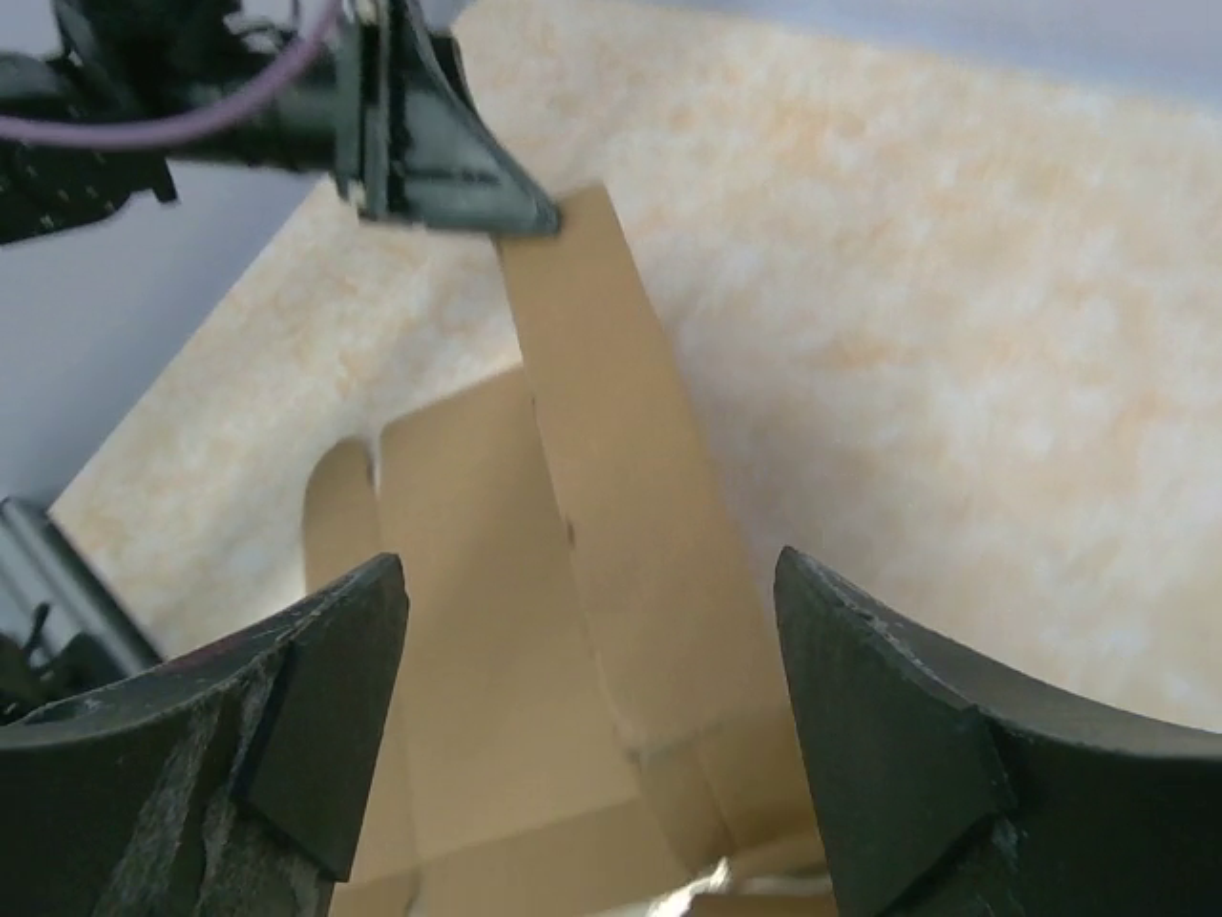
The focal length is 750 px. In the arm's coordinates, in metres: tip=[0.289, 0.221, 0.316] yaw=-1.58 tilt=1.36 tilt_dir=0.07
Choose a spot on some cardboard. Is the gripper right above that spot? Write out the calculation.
Cardboard: at (592, 744)
Spot straight below the gripper: (710, 676)
Offset right in the picture: about -0.109 m
Offset up in the picture: about 0.003 m
Picture right, in the arm's axes = (cos(yaw), sin(yaw)) = (cos(-1.58), sin(-1.58)) = (-0.009, -1.000)
Picture up, in the arm's axes = (-sin(yaw), cos(yaw)) = (1.000, -0.009)
Move = offset right * picture right + offset up * picture up = -0.109 * (-0.009, -1.000) + 0.003 * (1.000, -0.009) = (0.004, 0.109) m
Goal = tip + move = (0.289, 0.221) + (0.004, 0.109) = (0.293, 0.330) m
Length of the move = sqrt(0.004^2 + 0.109^2) = 0.109 m
Lined up (within 0.02 m)? 0.109 >= 0.02, so no
